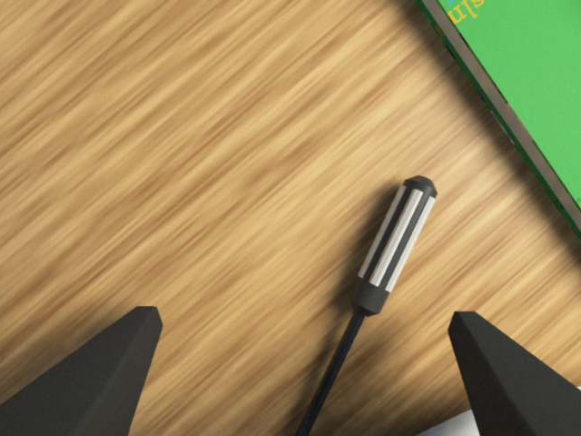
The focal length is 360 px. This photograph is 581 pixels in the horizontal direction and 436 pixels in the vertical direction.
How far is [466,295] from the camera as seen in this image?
0.117m

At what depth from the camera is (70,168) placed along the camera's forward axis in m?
0.109

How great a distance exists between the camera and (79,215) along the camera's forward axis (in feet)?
0.361

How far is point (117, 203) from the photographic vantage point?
110 mm

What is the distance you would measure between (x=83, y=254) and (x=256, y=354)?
0.062m

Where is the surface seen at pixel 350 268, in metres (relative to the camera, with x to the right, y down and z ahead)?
(0.020, 0.016, 0.115)

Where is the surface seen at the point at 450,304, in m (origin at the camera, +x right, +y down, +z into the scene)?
(0.053, 0.029, 0.117)

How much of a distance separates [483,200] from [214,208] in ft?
0.285

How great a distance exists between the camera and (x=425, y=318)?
0.384 feet

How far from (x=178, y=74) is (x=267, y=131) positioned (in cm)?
3.2

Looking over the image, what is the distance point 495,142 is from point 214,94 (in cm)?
9.1

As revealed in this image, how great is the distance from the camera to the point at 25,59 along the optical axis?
4.21 inches

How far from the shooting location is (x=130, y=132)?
4.31 inches

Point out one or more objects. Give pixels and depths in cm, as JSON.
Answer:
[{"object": "screwdriver", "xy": [378, 276], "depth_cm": 10.4}]

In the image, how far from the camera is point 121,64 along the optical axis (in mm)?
108
